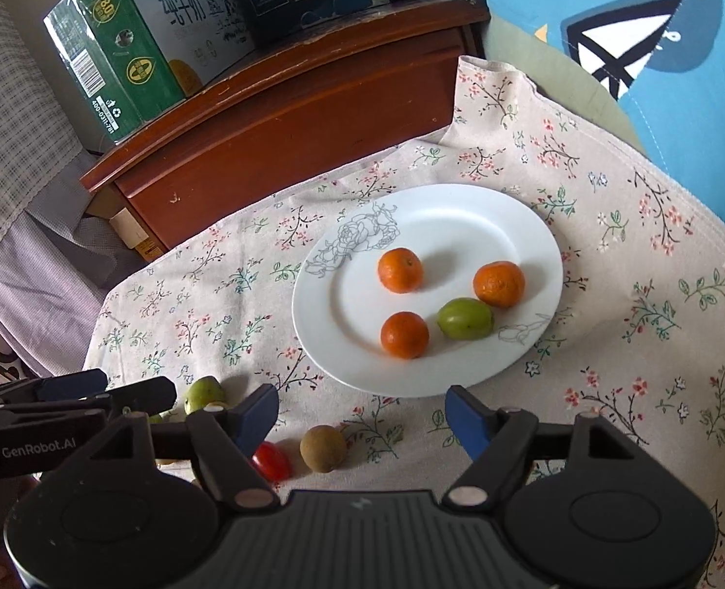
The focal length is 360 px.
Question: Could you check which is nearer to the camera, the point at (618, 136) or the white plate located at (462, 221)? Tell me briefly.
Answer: Looks like the point at (618, 136).

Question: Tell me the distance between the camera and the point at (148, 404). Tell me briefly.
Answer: Looks like 16.2 centimetres.

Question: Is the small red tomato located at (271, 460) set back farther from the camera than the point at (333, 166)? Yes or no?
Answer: No.

